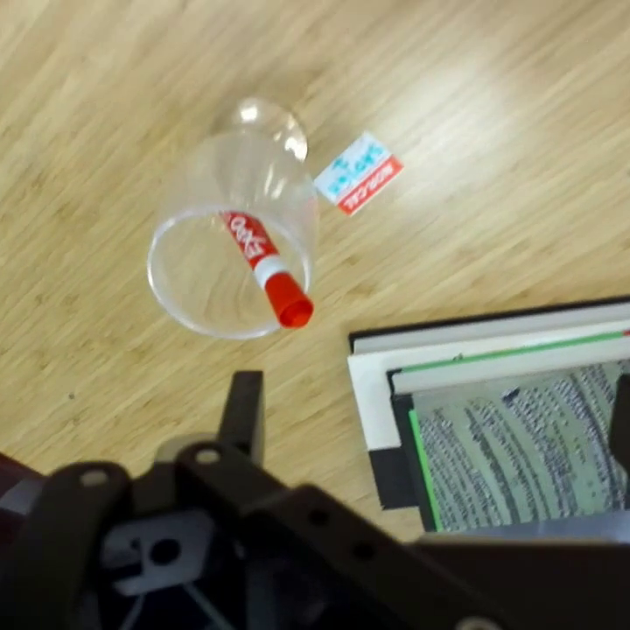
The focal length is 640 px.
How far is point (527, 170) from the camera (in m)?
0.429
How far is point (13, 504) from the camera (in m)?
1.003
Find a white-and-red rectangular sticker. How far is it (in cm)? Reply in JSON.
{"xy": [367, 167], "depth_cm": 42.8}
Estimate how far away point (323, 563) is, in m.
0.083
